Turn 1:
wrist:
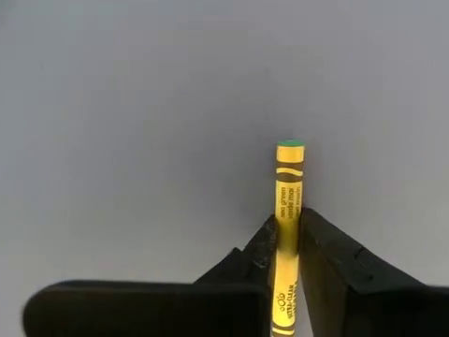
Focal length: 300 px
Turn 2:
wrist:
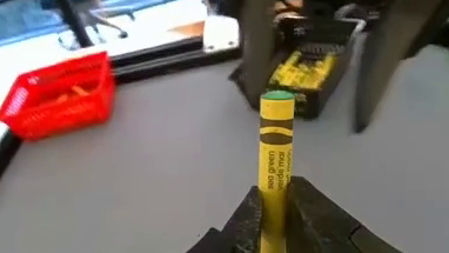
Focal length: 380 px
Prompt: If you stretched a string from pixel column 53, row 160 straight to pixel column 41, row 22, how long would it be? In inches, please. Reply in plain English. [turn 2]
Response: They're about 125.2 in apart.

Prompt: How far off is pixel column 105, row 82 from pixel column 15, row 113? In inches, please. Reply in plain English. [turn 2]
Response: Looks like 4.8 in.

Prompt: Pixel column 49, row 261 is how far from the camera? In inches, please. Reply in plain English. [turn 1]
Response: 4.0 in, roughly.

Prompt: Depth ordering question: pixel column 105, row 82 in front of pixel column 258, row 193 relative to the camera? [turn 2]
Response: no

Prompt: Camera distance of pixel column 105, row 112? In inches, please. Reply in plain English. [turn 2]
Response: It's 20.4 in away.

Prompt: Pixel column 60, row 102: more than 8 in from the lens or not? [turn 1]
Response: no

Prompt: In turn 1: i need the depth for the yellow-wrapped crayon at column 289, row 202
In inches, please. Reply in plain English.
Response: 3.6 in, roughly.

